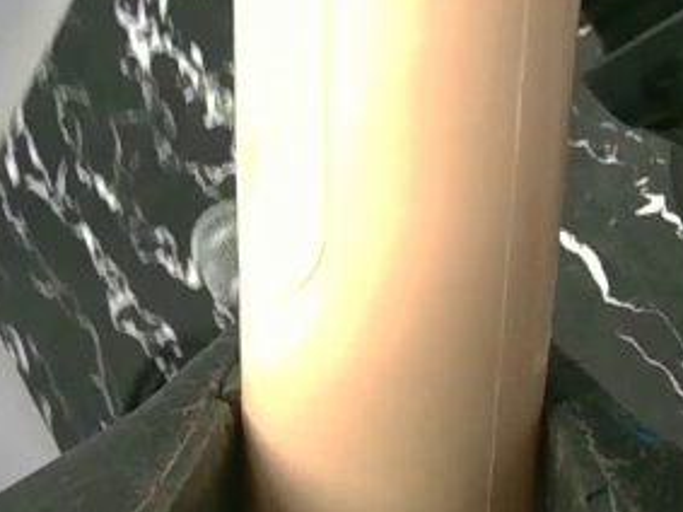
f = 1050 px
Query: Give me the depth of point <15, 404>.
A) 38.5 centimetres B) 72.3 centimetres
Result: B) 72.3 centimetres
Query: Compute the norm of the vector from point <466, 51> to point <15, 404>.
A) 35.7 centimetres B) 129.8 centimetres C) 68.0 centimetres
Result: C) 68.0 centimetres
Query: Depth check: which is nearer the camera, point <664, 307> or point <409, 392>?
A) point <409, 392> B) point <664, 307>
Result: A) point <409, 392>
